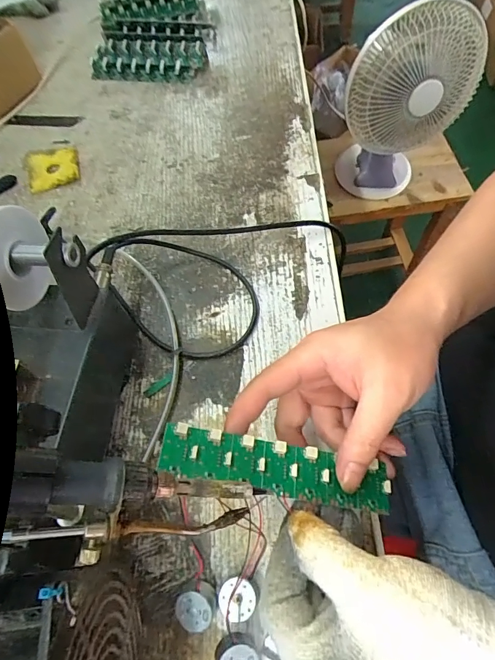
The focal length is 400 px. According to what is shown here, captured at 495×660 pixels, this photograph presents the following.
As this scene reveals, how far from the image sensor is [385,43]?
0.56 metres

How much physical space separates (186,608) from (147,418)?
0.13 meters

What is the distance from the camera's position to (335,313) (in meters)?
0.35

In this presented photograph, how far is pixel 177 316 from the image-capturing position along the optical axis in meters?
0.36

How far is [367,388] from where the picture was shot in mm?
236

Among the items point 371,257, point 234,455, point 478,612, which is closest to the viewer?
point 478,612

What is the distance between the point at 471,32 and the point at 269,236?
0.46m

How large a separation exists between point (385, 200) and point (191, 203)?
0.52m

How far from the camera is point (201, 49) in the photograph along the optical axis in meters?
0.49

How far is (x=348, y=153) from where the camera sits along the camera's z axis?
32.80 inches

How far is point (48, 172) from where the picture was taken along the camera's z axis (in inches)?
17.63

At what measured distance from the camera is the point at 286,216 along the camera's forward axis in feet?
1.30

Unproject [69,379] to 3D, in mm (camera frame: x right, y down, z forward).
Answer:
(-116, 32, 262)

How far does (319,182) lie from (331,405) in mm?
243

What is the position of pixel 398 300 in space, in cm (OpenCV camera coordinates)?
(10.3, -2.0, 27.6)

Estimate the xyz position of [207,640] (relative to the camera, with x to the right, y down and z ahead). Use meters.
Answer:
(-0.025, 0.192, 0.251)

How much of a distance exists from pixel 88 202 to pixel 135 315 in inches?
6.08

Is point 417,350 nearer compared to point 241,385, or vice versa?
point 417,350

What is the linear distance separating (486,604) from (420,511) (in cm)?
28.1

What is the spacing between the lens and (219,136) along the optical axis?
1.495 feet

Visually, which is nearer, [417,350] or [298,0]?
[417,350]

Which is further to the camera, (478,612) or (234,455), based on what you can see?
(234,455)

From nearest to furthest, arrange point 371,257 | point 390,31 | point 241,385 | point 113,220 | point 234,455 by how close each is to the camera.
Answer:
point 234,455 → point 241,385 → point 113,220 → point 390,31 → point 371,257
